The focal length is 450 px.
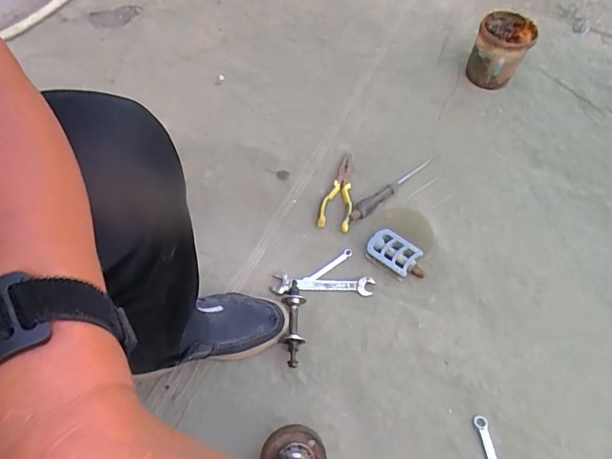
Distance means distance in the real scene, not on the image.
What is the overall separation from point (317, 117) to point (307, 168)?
201mm

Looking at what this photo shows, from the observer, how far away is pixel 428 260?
0.80 m

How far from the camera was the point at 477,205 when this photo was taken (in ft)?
2.79

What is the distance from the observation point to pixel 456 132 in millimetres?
927

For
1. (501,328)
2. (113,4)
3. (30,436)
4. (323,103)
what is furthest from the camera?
(113,4)

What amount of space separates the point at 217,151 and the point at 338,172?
10.45 inches

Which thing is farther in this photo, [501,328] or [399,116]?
[399,116]

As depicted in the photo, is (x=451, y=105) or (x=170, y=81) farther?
(x=170, y=81)

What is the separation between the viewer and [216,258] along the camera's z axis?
2.633 ft

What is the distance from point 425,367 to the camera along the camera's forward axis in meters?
0.71

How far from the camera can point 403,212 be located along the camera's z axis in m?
0.84

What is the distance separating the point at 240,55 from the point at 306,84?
182mm

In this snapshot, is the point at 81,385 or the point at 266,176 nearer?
the point at 81,385

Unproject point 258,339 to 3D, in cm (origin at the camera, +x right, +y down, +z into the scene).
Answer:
(-7.4, 17.1, 70.6)

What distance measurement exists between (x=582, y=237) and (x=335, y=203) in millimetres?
459

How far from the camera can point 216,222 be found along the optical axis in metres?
0.85

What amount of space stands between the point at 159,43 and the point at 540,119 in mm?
927

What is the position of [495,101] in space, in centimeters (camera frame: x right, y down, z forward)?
(40.7, -27.5, 97.4)

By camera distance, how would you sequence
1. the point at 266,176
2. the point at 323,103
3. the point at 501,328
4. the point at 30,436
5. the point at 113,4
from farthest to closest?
the point at 113,4 > the point at 323,103 > the point at 266,176 > the point at 501,328 > the point at 30,436

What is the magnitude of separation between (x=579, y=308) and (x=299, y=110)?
70.0cm

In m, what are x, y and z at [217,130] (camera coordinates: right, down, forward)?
(-0.197, -0.220, 1.003)

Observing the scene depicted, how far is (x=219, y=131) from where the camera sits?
39.33 inches

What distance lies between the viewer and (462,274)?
793mm
